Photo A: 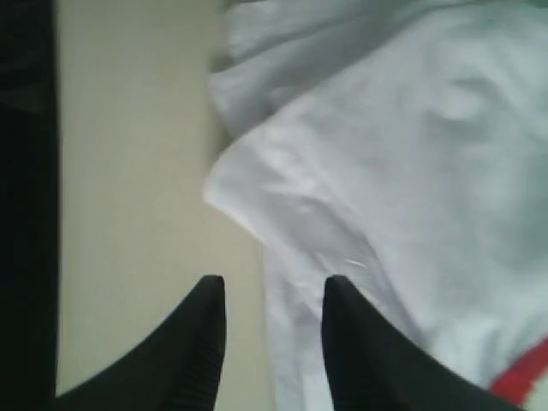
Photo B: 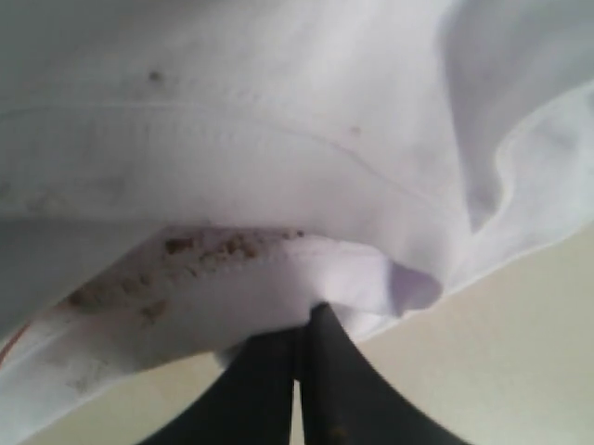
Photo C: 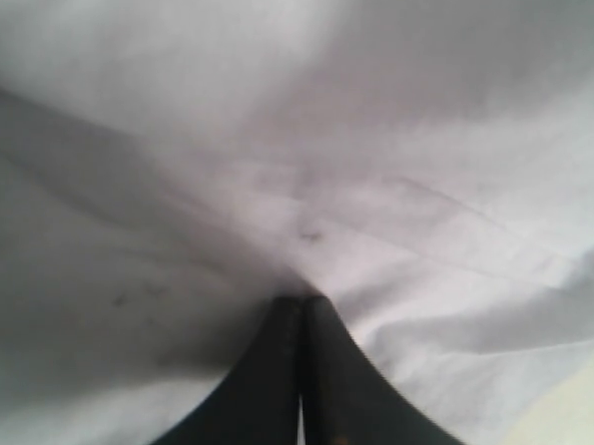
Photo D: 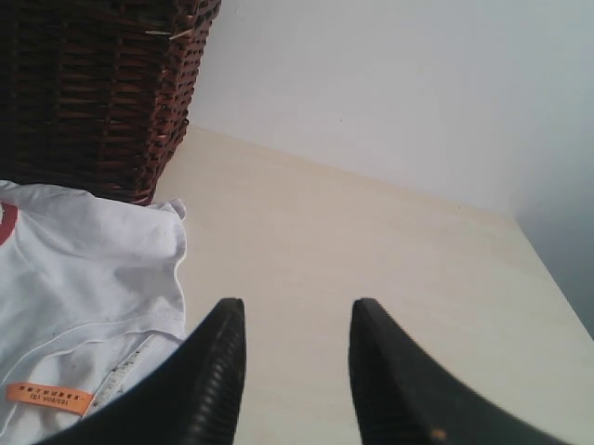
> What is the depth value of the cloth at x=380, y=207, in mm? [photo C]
114 millimetres
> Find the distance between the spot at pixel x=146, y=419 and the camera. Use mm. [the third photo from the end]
133 millimetres
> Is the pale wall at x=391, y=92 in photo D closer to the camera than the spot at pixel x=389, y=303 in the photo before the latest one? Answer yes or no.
no
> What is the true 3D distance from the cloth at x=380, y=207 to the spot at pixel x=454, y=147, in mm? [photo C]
22 millimetres
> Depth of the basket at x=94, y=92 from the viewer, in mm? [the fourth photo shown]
402 millimetres
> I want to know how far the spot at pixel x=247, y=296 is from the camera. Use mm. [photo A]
243 millimetres
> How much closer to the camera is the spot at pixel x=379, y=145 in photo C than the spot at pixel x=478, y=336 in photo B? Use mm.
38 millimetres
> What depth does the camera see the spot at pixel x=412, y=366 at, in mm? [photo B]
144 millimetres
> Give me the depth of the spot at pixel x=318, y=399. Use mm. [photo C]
80 millimetres
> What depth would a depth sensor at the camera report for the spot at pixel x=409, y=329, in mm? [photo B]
143 millimetres
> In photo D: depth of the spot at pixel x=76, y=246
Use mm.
411 millimetres
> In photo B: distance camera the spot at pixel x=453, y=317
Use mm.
145 millimetres
